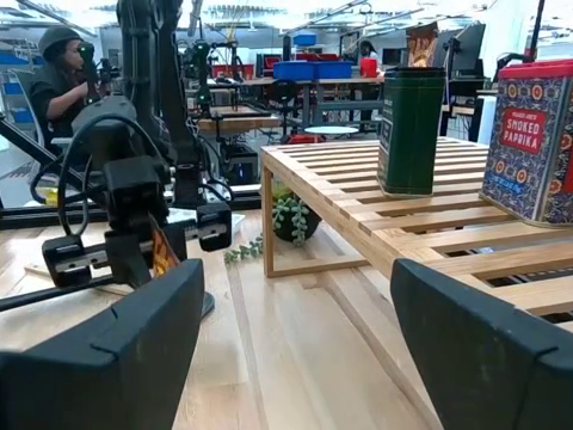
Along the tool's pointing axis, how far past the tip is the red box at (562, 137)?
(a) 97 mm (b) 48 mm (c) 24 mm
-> a
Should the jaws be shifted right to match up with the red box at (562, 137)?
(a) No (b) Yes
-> b
